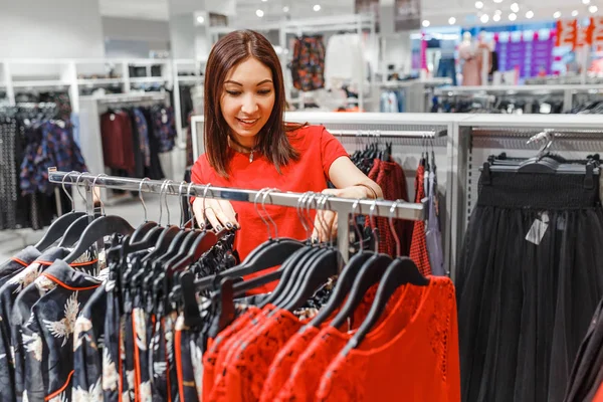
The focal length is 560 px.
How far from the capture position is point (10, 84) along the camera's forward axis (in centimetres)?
562

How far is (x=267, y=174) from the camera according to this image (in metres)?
1.61

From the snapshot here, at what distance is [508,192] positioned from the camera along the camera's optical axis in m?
1.90

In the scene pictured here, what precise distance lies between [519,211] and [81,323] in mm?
1437

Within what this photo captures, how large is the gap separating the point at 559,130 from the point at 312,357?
159 cm

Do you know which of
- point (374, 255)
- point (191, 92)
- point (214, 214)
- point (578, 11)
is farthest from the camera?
point (578, 11)

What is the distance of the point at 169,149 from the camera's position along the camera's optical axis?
6719 millimetres

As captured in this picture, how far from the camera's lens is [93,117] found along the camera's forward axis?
6078 mm

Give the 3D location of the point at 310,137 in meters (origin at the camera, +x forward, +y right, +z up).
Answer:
(1.66, 0.03, 0.19)

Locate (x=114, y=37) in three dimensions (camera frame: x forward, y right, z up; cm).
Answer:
(1398, -472, 411)

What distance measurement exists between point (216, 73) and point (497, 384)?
1390mm

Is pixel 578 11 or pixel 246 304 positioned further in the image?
pixel 578 11

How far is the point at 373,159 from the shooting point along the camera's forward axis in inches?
92.6

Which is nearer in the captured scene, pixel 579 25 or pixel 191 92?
pixel 579 25

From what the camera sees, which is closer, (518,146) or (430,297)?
(430,297)

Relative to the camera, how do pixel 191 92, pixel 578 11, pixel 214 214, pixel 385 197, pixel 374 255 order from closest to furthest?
1. pixel 374 255
2. pixel 214 214
3. pixel 385 197
4. pixel 191 92
5. pixel 578 11

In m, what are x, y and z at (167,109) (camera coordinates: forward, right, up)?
(6.77, -1.64, 1.12)

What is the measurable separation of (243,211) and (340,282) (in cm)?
63

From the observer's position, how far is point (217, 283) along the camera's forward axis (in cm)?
98

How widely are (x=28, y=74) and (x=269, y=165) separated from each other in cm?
693

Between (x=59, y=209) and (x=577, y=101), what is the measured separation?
4.60 m

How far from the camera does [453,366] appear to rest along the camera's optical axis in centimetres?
120

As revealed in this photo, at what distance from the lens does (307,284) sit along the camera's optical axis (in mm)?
1020
